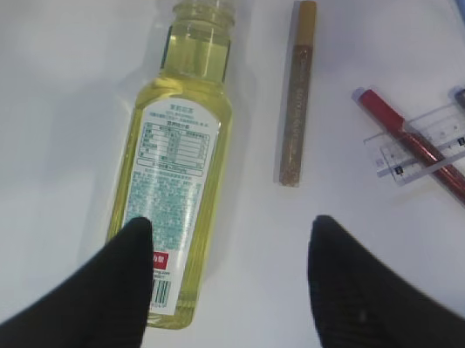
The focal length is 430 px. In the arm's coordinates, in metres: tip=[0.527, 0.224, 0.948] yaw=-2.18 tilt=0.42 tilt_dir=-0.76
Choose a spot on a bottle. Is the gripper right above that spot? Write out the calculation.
Bottle: pixel (177, 166)
Where the gripper would land: (213, 198)
Offset right in the picture ≈ -0.020 m
Offset up in the picture ≈ 0.019 m
Picture right, in the arm's axes = (cos(yaw), sin(yaw)) = (cos(-2.18), sin(-2.18)) = (-0.572, -0.820)
Picture up, in the arm's axes = (-sin(yaw), cos(yaw)) = (0.820, -0.572)
Move = offset right × picture right + offset up × picture up = -0.020 × (-0.572, -0.820) + 0.019 × (0.820, -0.572) = (0.027, 0.006) m
New position = tip + move = (0.527, 0.224) + (0.027, 0.006) = (0.554, 0.230) m
Distance to move = √(0.027² + 0.006²) = 0.028 m
Lined up (within 0.02 m)? 0.028 ≥ 0.02, so no
